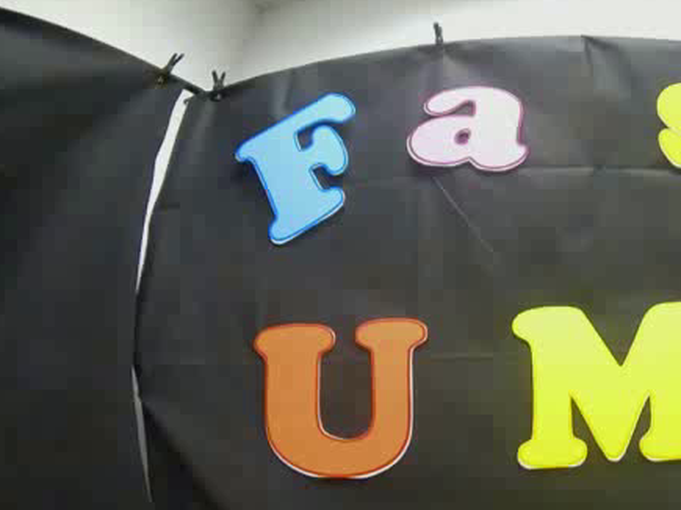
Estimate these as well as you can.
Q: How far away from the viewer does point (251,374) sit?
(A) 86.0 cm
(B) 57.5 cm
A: A
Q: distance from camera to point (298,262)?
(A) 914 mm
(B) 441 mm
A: A
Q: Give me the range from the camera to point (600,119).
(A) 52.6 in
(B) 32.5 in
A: B
